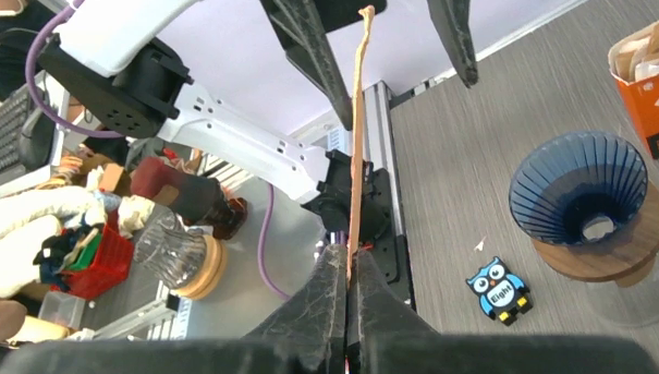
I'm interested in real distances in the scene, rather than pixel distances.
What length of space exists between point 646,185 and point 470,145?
0.382 metres

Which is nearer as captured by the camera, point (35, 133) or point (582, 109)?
point (582, 109)

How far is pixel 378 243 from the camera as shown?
2.206 feet

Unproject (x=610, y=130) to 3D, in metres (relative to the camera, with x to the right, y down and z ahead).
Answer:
(0.336, -0.068, 0.540)

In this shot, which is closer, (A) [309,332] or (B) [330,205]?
(A) [309,332]

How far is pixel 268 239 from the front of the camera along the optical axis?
33.89 inches

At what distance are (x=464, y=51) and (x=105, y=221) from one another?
277.3 centimetres

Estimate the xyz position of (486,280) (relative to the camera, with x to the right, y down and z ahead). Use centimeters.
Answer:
(18.1, 10.8, 52.8)

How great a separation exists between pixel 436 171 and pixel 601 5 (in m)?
0.328

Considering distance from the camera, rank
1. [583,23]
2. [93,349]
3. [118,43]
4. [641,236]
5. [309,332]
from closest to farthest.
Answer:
[93,349]
[309,332]
[641,236]
[118,43]
[583,23]

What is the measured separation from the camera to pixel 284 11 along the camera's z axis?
204 millimetres

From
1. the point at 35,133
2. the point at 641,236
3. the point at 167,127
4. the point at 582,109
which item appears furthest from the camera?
the point at 35,133

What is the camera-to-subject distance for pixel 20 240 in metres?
2.467

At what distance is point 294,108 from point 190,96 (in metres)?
0.417

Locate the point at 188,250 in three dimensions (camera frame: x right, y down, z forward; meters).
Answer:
(-0.249, 0.113, 0.855)

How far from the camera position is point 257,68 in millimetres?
856

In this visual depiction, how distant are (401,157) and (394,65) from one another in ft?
0.662

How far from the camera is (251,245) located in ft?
2.894

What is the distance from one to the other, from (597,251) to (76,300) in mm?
2781

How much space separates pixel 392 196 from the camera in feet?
2.332

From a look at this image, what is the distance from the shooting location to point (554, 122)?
597 millimetres

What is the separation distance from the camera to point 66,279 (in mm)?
2526
